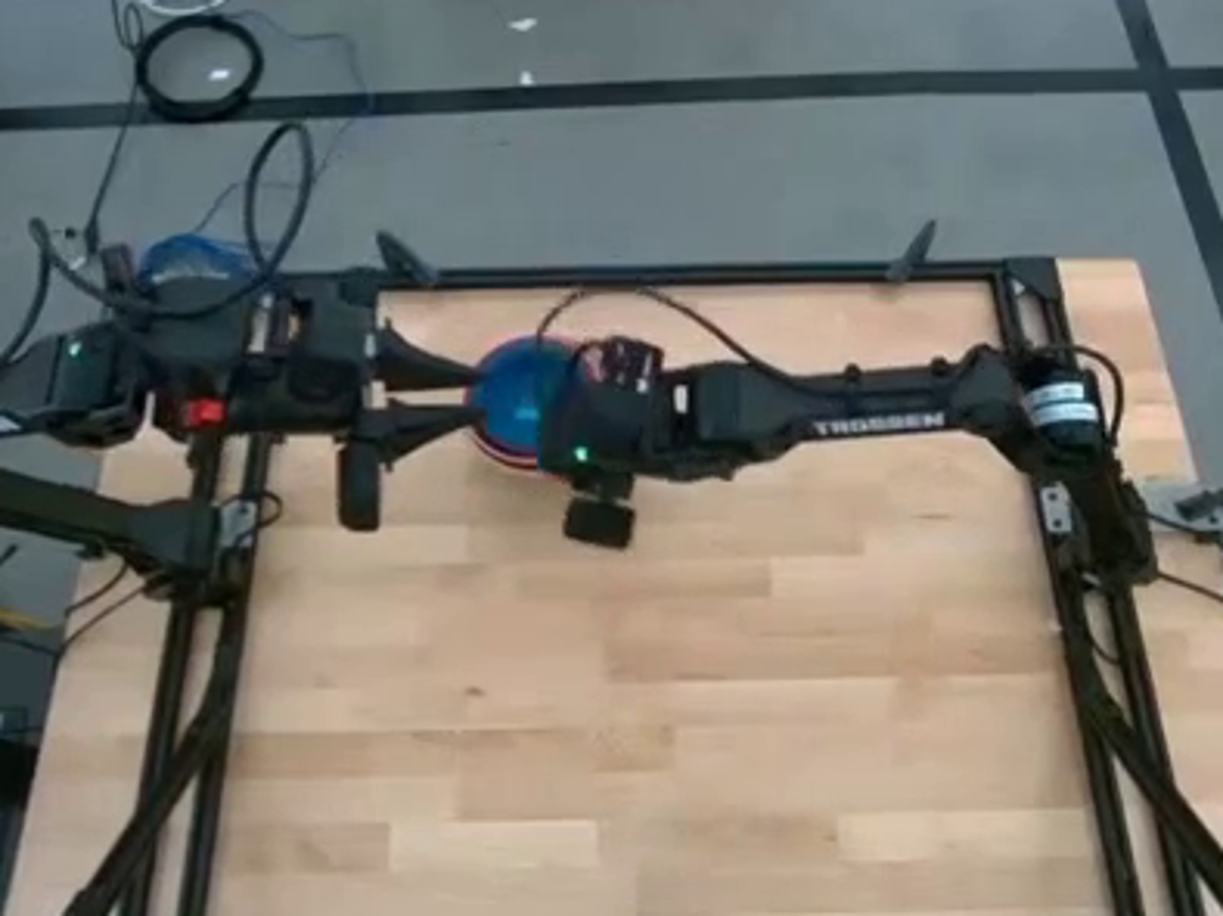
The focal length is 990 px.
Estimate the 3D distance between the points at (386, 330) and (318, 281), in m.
0.074
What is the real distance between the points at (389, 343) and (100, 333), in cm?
17.9
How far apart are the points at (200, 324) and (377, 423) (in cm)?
12.9
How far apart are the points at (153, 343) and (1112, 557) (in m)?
0.814
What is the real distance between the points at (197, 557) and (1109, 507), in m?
0.811
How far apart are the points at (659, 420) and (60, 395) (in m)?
0.396
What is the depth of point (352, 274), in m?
0.702
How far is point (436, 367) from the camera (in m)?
0.703
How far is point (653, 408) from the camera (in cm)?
74.6
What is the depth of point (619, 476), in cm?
87.1
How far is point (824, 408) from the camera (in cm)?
70.7
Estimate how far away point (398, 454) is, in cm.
69.1
